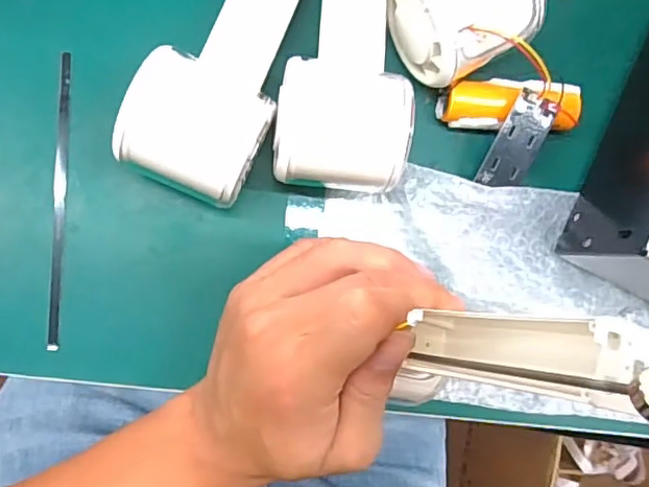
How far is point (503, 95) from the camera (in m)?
0.306
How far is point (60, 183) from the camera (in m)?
0.298
